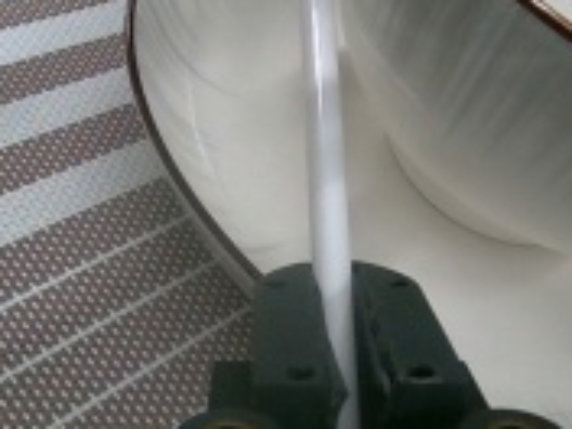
> depth of the spot at [199, 125]
15.8 cm
> depth of the spot at [99, 271]
14.2 cm
> depth of the spot at [14, 258]
13.7 cm
> depth of the spot at [128, 24]
14.1 cm
> depth of the spot at [203, 320]
14.2 cm
> depth of the spot at [17, 154]
15.3 cm
